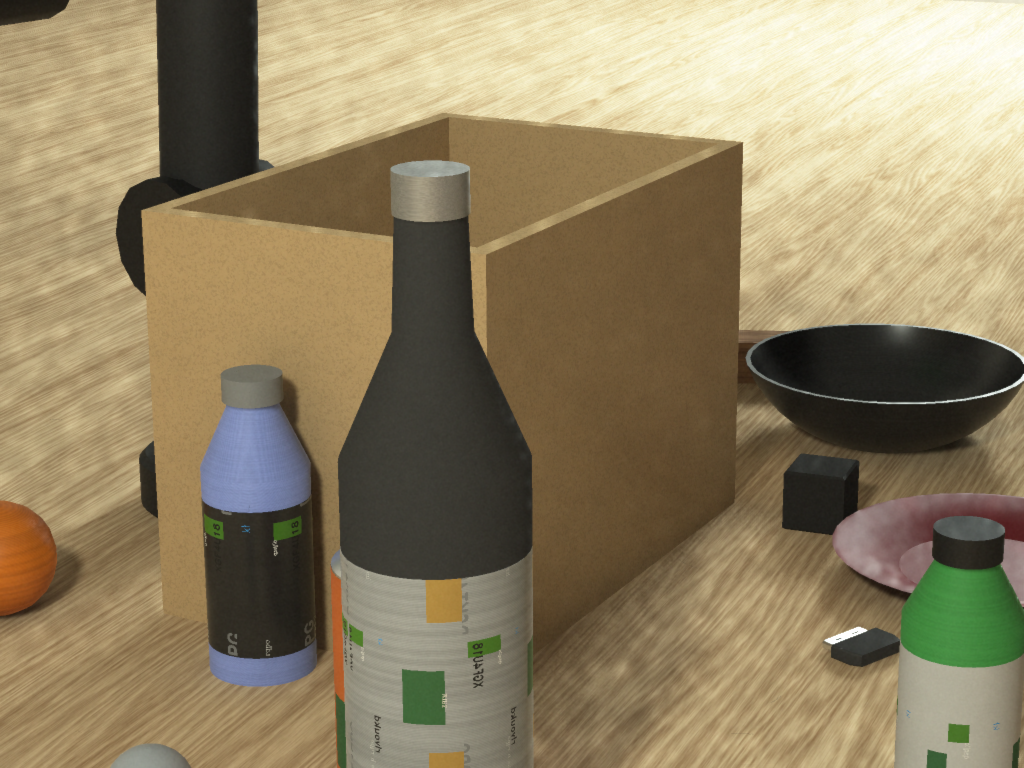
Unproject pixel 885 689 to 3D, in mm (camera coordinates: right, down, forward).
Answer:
(184, 150, 1136)

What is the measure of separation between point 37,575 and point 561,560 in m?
0.276

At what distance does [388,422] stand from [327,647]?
1.100 feet

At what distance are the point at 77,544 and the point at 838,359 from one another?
0.544 meters

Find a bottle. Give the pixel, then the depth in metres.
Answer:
(258,537), 1.120 metres

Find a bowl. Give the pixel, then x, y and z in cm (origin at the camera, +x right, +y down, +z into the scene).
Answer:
[886, 377], at (25.5, -0.4, 157.2)

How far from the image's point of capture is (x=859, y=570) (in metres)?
1.240

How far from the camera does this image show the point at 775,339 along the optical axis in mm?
1556

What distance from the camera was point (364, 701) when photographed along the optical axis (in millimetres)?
907

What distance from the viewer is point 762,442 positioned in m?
1.498

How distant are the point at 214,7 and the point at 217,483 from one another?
0.303 metres

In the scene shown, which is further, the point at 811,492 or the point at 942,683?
the point at 811,492

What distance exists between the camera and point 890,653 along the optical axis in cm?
117.3

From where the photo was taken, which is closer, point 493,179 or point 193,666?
point 193,666

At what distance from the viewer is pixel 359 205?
52.34 inches

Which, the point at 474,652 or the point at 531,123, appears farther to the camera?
the point at 531,123

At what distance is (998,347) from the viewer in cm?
153.5

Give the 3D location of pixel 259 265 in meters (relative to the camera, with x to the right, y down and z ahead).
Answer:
(-0.125, -0.058, 1.141)

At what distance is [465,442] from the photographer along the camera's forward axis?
34.32 inches
